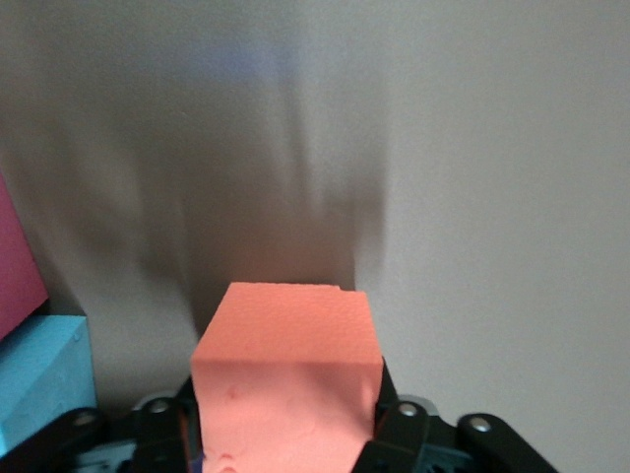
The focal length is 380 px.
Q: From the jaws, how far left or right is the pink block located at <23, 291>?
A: 10.3 centimeters to the left
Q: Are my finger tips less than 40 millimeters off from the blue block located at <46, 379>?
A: No
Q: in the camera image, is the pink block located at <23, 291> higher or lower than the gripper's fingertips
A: Higher
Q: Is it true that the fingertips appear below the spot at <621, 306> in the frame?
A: Yes
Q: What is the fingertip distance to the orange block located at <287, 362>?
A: ~5.8 centimeters
